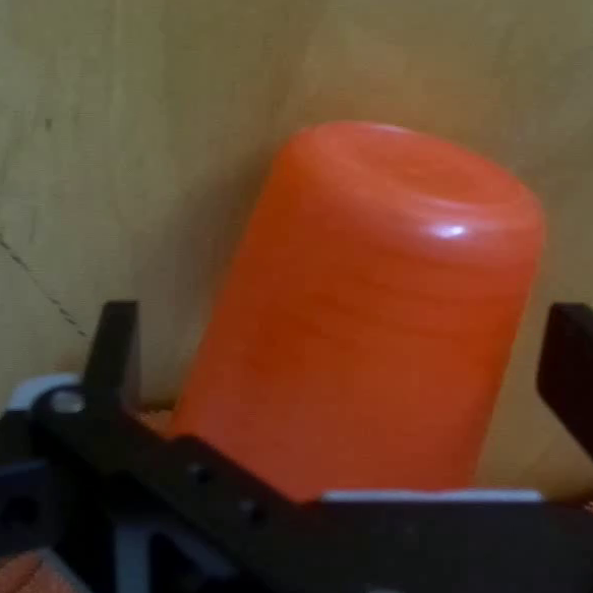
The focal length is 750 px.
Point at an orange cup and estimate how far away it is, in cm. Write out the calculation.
Location: (351, 359)
Edge pixels: (231, 266), (502, 371)
Size in pixels = √((502 - 231)² + (371 - 266)²) = 291 px
Actual size ≈ 6.3 cm
Distance = focal length · actual size / size in pixels = 750 · 6.3 / 291 = 16.2 cm
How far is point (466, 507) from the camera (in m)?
0.10
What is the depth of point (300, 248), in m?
0.15
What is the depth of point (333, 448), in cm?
15.6
